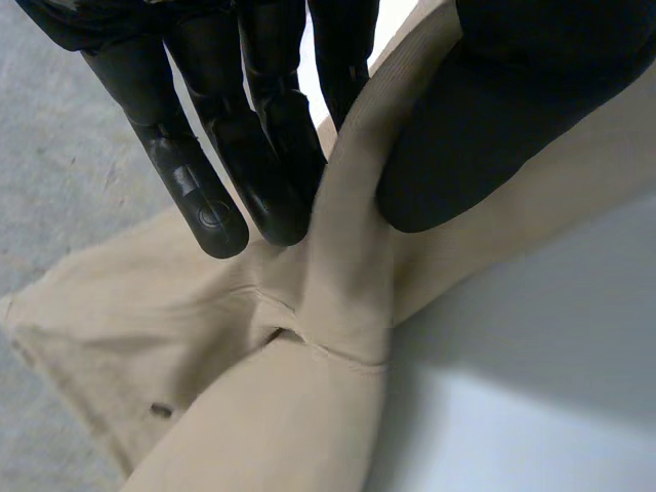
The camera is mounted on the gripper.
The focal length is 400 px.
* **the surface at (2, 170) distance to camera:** 40.4 cm
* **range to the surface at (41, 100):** 42.0 cm
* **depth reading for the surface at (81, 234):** 43.6 cm
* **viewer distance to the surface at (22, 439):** 41.0 cm
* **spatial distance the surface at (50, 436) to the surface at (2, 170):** 28.0 cm
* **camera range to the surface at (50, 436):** 42.1 cm
